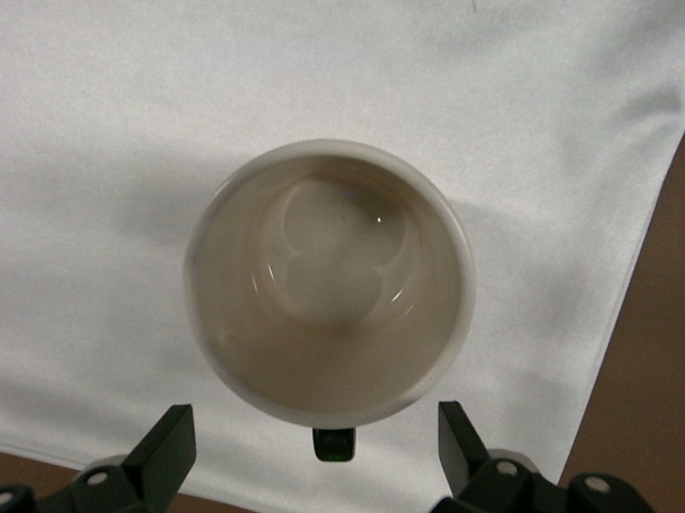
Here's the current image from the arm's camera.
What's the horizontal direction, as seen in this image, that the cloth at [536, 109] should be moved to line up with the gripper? left
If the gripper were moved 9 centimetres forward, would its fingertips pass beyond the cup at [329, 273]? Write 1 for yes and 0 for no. 1
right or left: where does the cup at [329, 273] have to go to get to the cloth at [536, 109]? right
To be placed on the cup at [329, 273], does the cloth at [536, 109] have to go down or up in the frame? down
